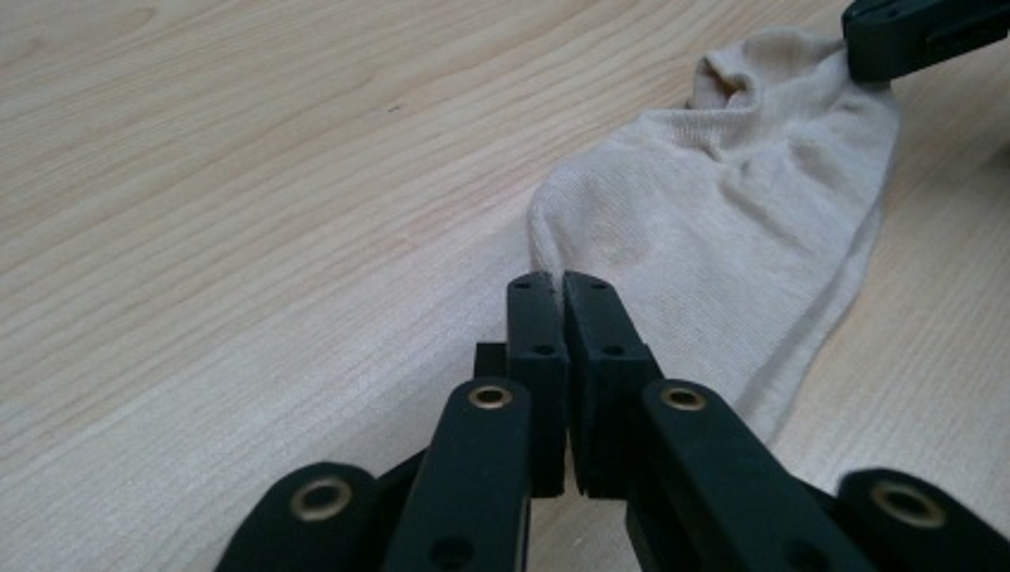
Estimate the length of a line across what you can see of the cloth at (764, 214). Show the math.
Real span ≈ 9.4 cm
Opposite edges: (630, 125), (862, 279)
Span in the image = √((862 - 630)² + (279 - 125)²) = 278 px
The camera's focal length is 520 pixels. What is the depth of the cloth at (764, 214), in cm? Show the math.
Depth = focal length × real span / span in the image = 520 × 9.4 / 278 = 17.6 cm
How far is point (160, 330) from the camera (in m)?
0.15
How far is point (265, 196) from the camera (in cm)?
17.4
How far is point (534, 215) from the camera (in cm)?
15.0
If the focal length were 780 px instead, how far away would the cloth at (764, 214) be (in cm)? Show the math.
Depth = focal length × real span / span in the image = 780 × 9.4 / 278 = 26.4 cm
